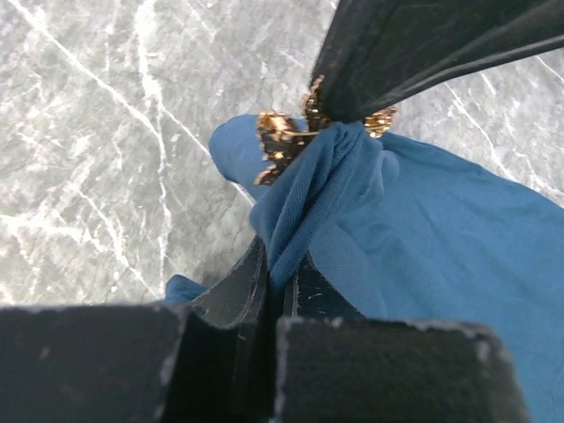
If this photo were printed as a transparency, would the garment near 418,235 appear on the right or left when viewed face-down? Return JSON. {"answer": "left"}
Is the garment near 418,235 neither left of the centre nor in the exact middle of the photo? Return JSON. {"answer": "yes"}
